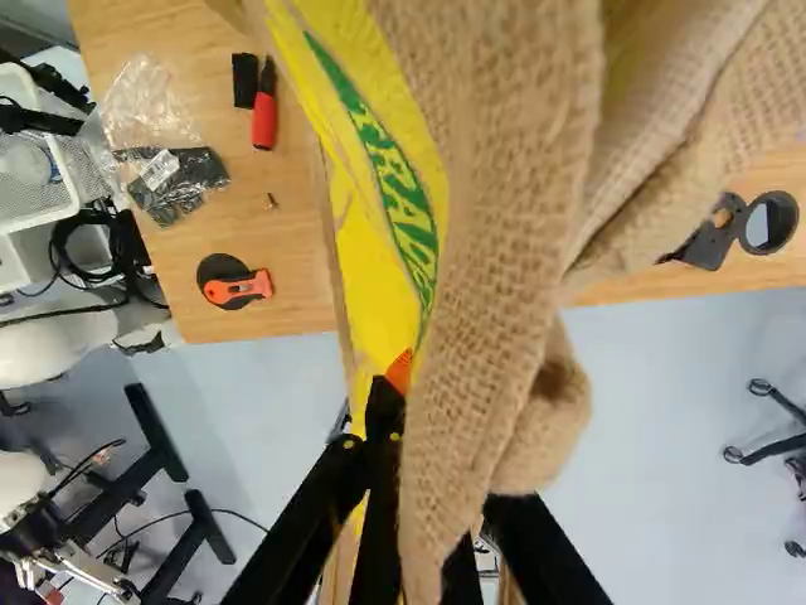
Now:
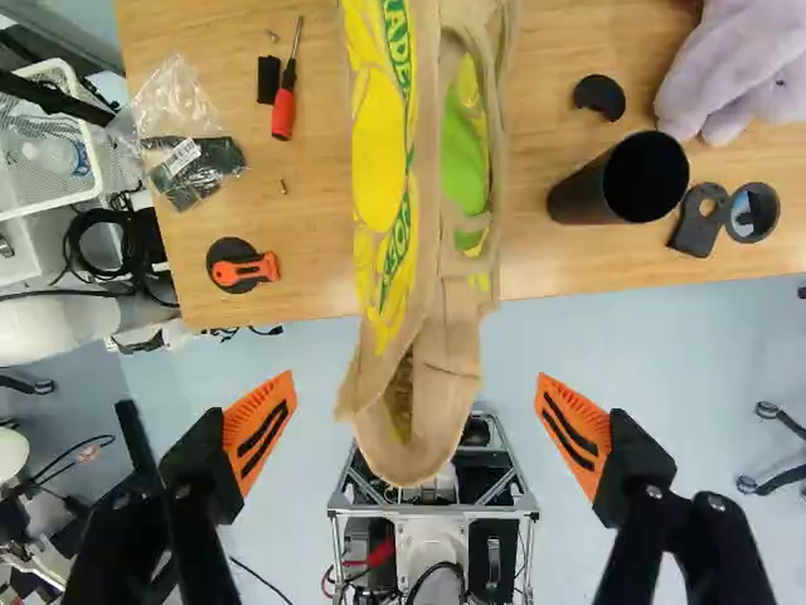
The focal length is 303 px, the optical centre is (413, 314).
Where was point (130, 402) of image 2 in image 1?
[139, 385]
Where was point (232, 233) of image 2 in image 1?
[221, 250]
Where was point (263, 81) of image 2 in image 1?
[240, 82]
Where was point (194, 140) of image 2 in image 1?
[170, 151]
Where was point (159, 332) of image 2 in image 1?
[158, 334]
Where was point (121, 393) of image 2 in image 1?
[129, 377]
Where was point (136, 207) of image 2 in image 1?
[119, 208]
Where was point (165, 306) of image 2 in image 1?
[161, 309]
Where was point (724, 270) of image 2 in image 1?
[733, 282]
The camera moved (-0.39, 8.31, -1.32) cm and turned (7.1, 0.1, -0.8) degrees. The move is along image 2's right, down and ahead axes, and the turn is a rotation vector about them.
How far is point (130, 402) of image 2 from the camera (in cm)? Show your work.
Same point in image 1: (139, 385)
Lens distortion: small
With the camera's turn undone = (139, 385) rotated by (-7.1, -0.1, 0.8) degrees = (127, 422)
Parallax in y = 422 - 402 = 20 px
Pixels from centre = 422 - 314 = 108 px
Depth = (focal length * move down - pixels from centre * move ahead) / parallax = (303 * 8.31 - 108 * (-1.32)) / 20 = (2517.93 - (-142.56)) / 20 = 2660.49 / 20 = 133.0 cm
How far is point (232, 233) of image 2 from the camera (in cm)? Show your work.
Same point in image 1: (221, 250)
Lens distortion: small
With the camera's turn undone = (221, 250) rotated by (-7.1, -0.1, 0.8) degrees = (224, 286)
Parallax in y = 286 - 233 = 53 px
Pixels from centre = 286 - 314 = -28 px
Depth = (focal length * move down - pixels from centre * move ahead) / parallax = (303 * 8.31 - (-28) * (-1.32)) / 53 = (2517.93 - 36.96) / 53 = 2480.97 / 53 = 46.8 cm
